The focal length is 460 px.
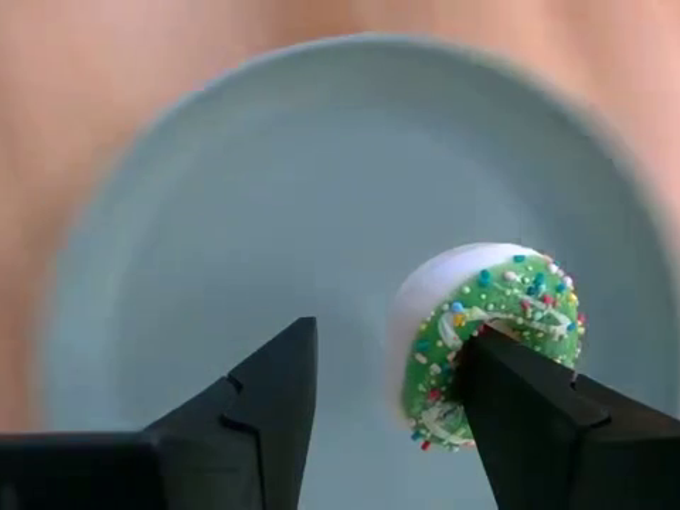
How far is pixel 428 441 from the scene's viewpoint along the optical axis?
0.103 m

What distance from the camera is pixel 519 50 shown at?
0.152m

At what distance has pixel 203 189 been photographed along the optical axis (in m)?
0.141

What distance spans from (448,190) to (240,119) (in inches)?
2.73

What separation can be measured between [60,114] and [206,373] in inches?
3.66

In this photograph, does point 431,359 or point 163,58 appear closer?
point 431,359

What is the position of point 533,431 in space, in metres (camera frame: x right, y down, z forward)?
(0.029, 0.027, 0.069)

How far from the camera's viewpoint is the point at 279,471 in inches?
2.83

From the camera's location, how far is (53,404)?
13.7 cm

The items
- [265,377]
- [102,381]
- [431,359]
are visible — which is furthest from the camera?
[102,381]

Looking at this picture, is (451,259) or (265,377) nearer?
(265,377)

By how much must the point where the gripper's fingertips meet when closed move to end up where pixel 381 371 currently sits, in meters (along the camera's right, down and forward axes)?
(0.002, 0.020, 0.044)

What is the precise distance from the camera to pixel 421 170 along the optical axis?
0.489ft

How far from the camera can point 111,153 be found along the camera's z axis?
145mm

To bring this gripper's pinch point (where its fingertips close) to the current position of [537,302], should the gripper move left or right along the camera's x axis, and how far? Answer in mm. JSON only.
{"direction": "right", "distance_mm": 30}

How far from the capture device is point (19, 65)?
142mm

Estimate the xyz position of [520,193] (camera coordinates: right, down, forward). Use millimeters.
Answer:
(59, -20, 150)

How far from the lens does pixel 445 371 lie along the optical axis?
0.097 meters

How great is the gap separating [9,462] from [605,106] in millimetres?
179

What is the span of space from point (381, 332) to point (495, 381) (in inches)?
2.83

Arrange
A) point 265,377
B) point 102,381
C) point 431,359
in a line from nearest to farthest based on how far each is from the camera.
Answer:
point 265,377, point 431,359, point 102,381

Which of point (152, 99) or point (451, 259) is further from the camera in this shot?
point (152, 99)

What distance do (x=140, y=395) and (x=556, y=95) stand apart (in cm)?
16.3

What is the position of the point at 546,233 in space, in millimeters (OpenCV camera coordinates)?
(69, -7, 152)

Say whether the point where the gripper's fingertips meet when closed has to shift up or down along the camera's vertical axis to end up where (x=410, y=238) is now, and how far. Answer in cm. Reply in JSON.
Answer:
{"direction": "up", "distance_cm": 2.4}

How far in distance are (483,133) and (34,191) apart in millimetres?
143

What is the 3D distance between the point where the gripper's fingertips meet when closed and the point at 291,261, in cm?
5.1
